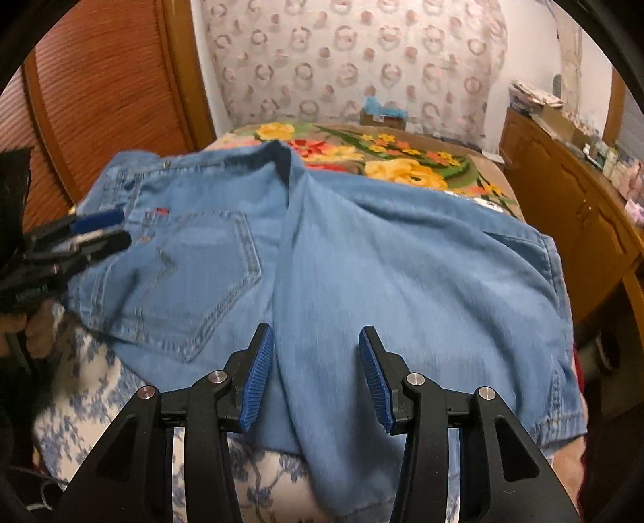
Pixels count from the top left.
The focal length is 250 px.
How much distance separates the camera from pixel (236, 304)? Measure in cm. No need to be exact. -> 15 cm
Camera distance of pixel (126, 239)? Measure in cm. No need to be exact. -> 15 cm
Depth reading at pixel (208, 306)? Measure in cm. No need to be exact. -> 15 cm
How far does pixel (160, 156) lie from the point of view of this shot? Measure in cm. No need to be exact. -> 91 cm
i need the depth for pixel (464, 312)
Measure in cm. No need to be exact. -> 14 cm
